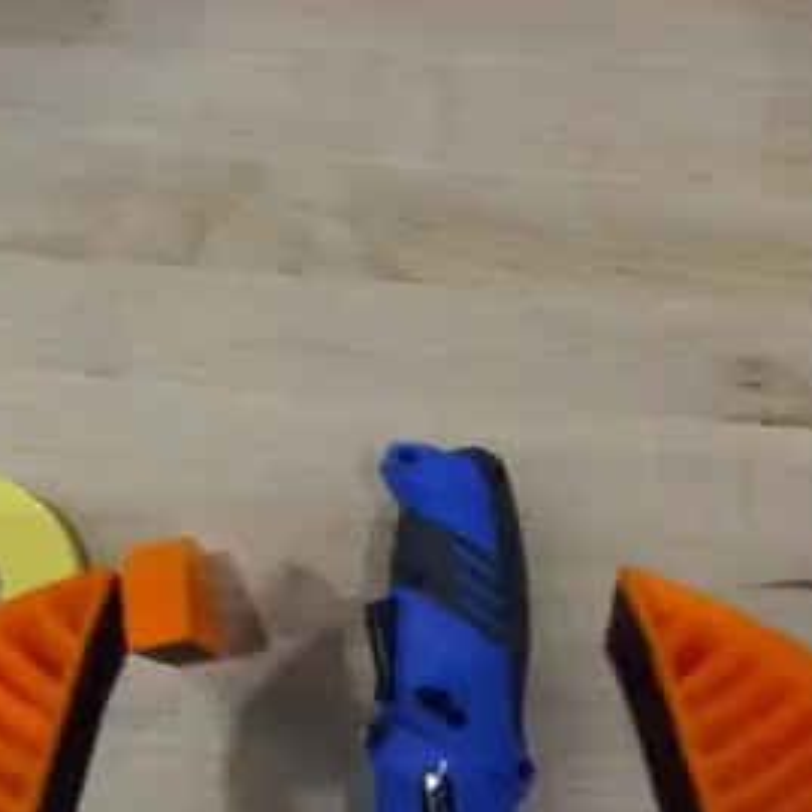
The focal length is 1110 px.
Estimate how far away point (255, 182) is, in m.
0.430
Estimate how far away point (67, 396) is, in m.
0.415
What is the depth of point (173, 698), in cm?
39.5
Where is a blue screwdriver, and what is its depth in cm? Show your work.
Location: (439, 753)
Opposite edges: (369, 765), (532, 765)
Apparent size = 532 - 369 = 163 px
Physical size ~ 5.3 cm
Distance = focal length * physical size / apparent size = 1110 * 5.3 / 163 = 36.1 cm
